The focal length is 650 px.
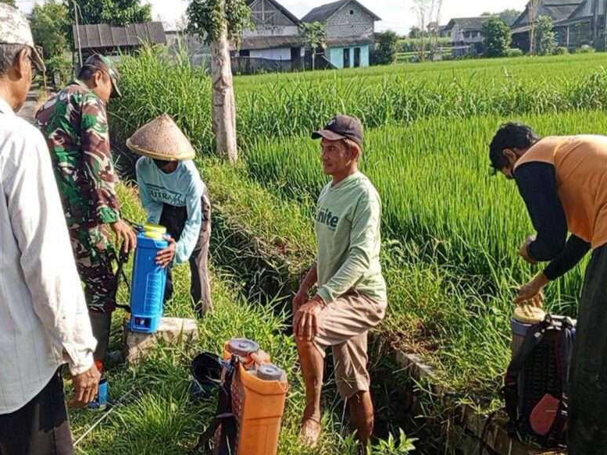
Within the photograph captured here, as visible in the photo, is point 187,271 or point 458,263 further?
point 187,271

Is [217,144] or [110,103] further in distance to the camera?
[110,103]

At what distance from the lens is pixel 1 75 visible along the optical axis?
6.05ft

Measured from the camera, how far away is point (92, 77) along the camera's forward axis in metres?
3.40

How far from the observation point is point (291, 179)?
23.5 ft

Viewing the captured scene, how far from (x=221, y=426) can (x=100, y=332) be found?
1.30 m

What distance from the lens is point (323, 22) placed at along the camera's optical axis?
4798 cm

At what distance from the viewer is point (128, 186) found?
8.72 meters

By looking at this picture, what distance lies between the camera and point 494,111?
1119 centimetres

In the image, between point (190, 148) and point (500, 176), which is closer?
point (190, 148)

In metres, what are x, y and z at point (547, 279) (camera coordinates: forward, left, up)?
(2.86, -1.06, -0.23)

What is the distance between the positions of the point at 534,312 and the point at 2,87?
2248 millimetres

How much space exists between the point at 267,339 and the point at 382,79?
10250 mm

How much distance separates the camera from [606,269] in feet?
7.96

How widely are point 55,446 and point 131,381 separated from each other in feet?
5.18

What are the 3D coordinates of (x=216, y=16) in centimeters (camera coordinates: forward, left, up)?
(841, 114, 274)

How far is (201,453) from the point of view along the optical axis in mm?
2799

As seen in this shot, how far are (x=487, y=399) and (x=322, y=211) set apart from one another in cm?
122

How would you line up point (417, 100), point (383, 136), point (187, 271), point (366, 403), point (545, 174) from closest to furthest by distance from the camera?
point (545, 174) < point (366, 403) < point (187, 271) < point (383, 136) < point (417, 100)

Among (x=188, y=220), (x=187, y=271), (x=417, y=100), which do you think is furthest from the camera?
(x=417, y=100)

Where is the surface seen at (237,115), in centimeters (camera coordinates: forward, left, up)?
(1039, 107, 179)

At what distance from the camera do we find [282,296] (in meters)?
5.06

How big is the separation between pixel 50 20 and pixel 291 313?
132 ft
